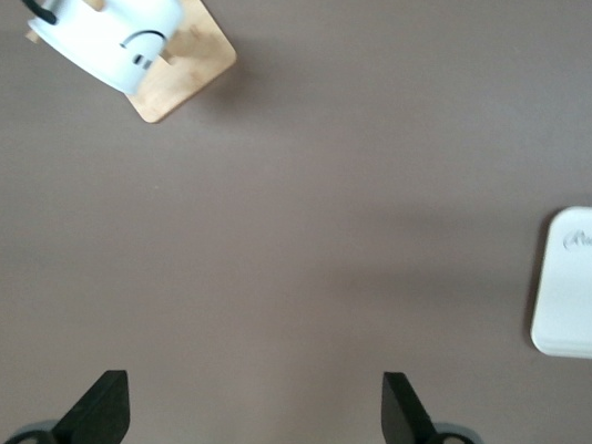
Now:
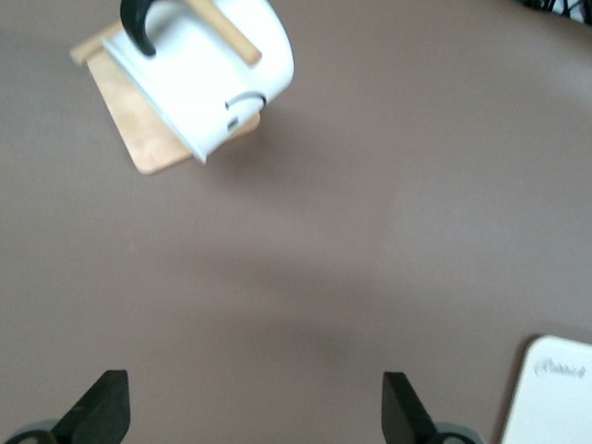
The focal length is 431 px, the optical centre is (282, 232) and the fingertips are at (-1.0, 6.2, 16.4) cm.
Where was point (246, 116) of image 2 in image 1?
[151, 50]
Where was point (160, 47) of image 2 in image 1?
[61, 14]
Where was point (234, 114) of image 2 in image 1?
[135, 51]
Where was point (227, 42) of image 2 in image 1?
out of view
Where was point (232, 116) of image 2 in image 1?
[134, 54]
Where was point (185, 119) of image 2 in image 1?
[95, 64]
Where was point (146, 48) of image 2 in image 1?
[47, 18]
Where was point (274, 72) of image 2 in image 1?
[154, 10]
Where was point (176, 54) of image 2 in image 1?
[74, 17]
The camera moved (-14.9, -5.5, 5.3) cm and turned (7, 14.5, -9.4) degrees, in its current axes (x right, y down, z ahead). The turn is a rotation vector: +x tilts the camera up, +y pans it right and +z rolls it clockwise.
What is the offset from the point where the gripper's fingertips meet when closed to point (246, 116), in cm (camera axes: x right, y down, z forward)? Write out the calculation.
Same point in image 1: (151, 50)
Lens distortion: small
With the camera's turn undone = (151, 50) rotated by (-7, -14.5, 9.4) degrees = (60, 65)
Shift in x = 60 - 246 = -186 px
Pixels from centre = 60 - 282 = -222 px
Depth = (focal length * move right - pixels from centre * move ahead) / shift = (431 * (-14.9) - (-222) * 5.3) / (-186) = (-6421.9 - (-1176.6)) / (-186) = -5245.3 / (-186) = 28.2 cm
Right of the camera = (x - centre x) * depth / focal length = (246 - 282) * 28.2 / 431 = -2.4 cm
Down from the camera = (y - centre y) * depth / focal length = (116 - 232) * 28.2 / 431 = -7.6 cm
From the fingertips = (right, down, depth) - fingertips = (-2.4, -7.6, 28.2) - (-1.0, 6.2, 16.4) = (-1.4, -13.8, 11.8) cm
Would closing now pinch that exact spot? no
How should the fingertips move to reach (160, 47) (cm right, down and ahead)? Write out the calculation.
Same point in image 1: (61, 14)
Lens distortion: small
With the camera's turn undone = (61, 14) rotated by (-7, -14.5, 9.4) degrees = (-38, 2)
Shift in x = -38 - 160 = -198 px
Pixels from centre = -38 - 282 = -320 px
Depth = (focal length * move right - pixels from centre * move ahead) / shift = (431 * (-14.9) - (-320) * 5.3) / (-198) = (-6421.9 - (-1696)) / (-198) = -4725.9 / (-198) = 23.9 cm
Right of the camera: about -6.8 cm
Down from the camera: about -10.4 cm
From the fingertips = (right, down, depth) - fingertips = (-6.8, -10.4, 23.9) - (-1.0, 6.2, 16.4) = (-5.8, -16.6, 7.5) cm
Would closing now pinch that exact spot? no
